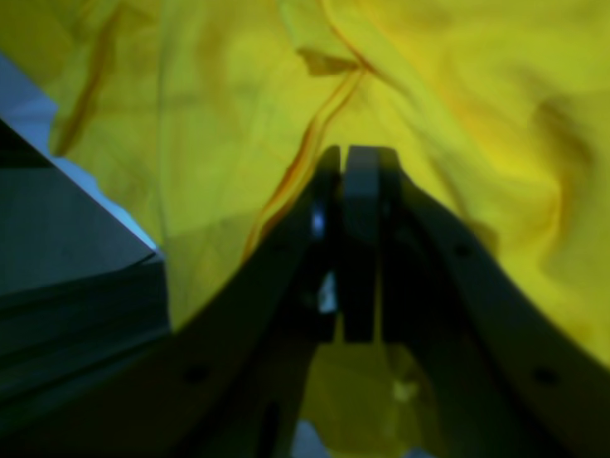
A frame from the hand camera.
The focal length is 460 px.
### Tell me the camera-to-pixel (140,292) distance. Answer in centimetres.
30.9 cm.

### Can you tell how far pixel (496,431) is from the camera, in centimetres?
6.1 cm.

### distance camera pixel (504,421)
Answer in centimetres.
5.8 cm.

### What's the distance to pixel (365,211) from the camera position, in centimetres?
9.0 cm.

